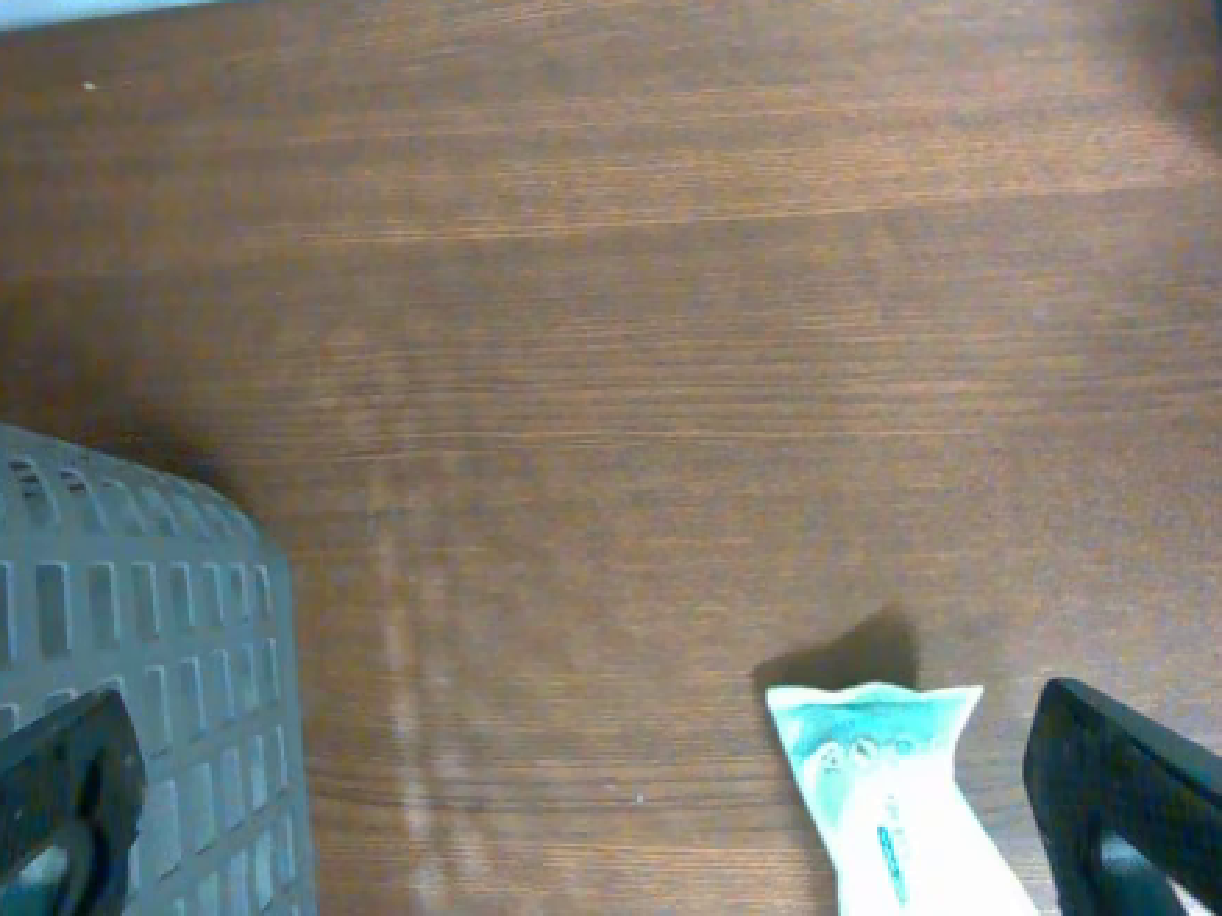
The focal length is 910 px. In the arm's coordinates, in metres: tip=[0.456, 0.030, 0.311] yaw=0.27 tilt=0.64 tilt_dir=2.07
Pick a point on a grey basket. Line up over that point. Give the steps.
Grey basket: at (45, 572)
Where the gripper would land: (707, 606)
Offset right in the image ≈ -0.182 m
Offset up in the image ≈ 0.015 m
Image right, in the arm's axes = (cos(yaw), sin(yaw)) = (cos(0.27), sin(0.27)) = (0.964, 0.267)
Image up, in the arm's axes = (-sin(yaw), cos(yaw)) = (-0.267, 0.964)
Move = offset right × image right + offset up × image up = -0.182 × (0.964, 0.267) + 0.015 × (-0.267, 0.964) = (-0.179, -0.034) m
Target = tip + move = (0.456, 0.030) + (-0.179, -0.034) = (0.277, -0.004) m
Length of the move = √((-0.179)² + (-0.034)²) = 0.182 m
Lined up already (within 0.02 m)? 0.182 ≥ 0.02, so no
